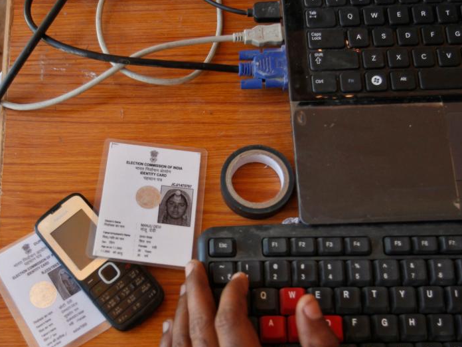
Q: camera to pixel <93, 223> distance pls
[A] 44cm
[B] 23cm
A: [A] 44cm
Q: how far is the laminated identity card located at <45, 299> from the roll of black tape located at <257, 158> in real life
[A] 65cm
[B] 17cm
[C] 33cm
[D] 128cm
A: [B] 17cm
Q: Next, the distance between the voter identity card located at <150, 203> and the mobile phone located at <98, 273>.
[A] 11cm
[B] 6cm
A: [B] 6cm
Q: From where this photo was taken, how far away is the mobile phone?
[A] 66cm
[B] 43cm
[C] 100cm
A: [B] 43cm
Q: Checking: how far is the voter identity card located at <150, 203> from my camera right now?
[A] 79cm
[B] 25cm
[C] 139cm
[D] 45cm
A: [D] 45cm
Q: How far from the camera would you say the laminated identity card located at <45, 299> is?
[A] 43cm
[B] 77cm
A: [A] 43cm
